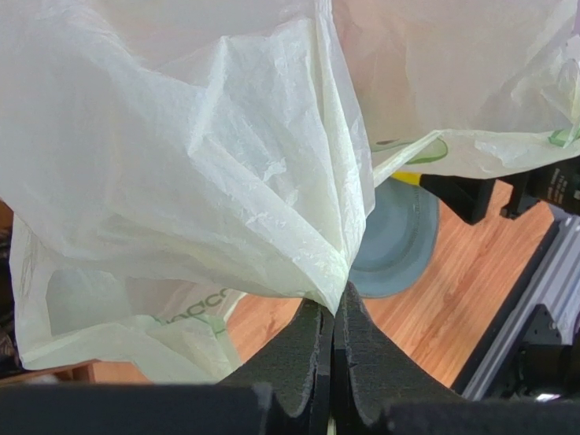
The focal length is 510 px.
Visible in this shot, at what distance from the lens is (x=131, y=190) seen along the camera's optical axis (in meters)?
0.110

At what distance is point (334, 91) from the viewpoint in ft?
0.391

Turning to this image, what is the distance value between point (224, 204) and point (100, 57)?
3.8 centimetres

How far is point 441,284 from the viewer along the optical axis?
58.8 centimetres

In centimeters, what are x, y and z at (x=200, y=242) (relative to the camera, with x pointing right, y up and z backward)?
(-1.9, -0.5, -11.2)

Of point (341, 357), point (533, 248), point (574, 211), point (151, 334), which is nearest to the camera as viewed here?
point (341, 357)

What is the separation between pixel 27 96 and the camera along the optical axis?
11.2cm

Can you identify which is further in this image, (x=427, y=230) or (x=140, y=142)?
(x=427, y=230)

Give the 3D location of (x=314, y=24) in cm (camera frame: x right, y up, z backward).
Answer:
(0.6, 4.4, -11.7)

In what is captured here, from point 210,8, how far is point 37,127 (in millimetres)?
46

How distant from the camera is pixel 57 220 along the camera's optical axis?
0.117 m

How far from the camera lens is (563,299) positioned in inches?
28.79

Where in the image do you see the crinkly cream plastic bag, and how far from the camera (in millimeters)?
[179, 118], 105 millimeters

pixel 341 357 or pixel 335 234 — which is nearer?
pixel 341 357

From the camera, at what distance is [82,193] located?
4.47 inches

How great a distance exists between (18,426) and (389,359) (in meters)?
0.068

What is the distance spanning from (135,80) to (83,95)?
0.012 m

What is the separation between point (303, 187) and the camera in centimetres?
11.9
